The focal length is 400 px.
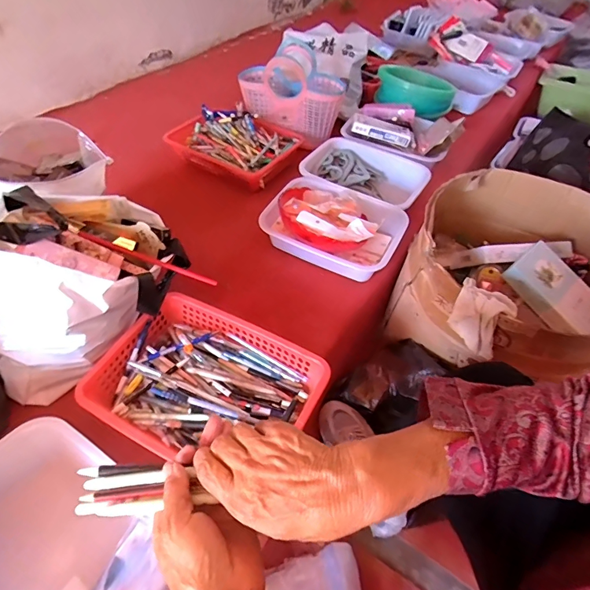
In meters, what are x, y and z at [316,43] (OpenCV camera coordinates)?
(0.063, -0.748, 1.194)

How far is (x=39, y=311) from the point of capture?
1.822 feet

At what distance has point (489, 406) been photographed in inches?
12.52

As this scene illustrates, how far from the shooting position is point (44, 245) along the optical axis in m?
0.567

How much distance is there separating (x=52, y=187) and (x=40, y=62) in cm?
88.2

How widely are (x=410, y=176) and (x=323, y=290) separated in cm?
37.0

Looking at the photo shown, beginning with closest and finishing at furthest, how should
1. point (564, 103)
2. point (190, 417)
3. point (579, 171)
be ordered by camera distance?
1. point (190, 417)
2. point (579, 171)
3. point (564, 103)

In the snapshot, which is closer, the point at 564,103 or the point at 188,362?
the point at 188,362

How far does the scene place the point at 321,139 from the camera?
1.144m

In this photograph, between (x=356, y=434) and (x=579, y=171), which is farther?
(x=579, y=171)

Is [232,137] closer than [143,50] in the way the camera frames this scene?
Yes

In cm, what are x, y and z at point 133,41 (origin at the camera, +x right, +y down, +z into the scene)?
(-58.7, -91.9, 145.9)

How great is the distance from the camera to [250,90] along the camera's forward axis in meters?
1.106

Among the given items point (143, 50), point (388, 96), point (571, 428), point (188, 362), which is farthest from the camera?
point (143, 50)

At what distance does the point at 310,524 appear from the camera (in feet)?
0.881

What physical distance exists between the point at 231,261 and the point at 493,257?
0.616 meters

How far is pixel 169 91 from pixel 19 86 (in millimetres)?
553

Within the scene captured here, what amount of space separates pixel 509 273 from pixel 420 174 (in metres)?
0.417

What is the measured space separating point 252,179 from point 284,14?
146.6 cm

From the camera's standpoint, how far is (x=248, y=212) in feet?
3.373

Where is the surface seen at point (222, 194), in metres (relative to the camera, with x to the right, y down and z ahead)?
(-0.186, -0.261, 1.038)

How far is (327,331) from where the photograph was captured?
1.087 meters

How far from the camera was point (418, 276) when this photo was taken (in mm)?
760
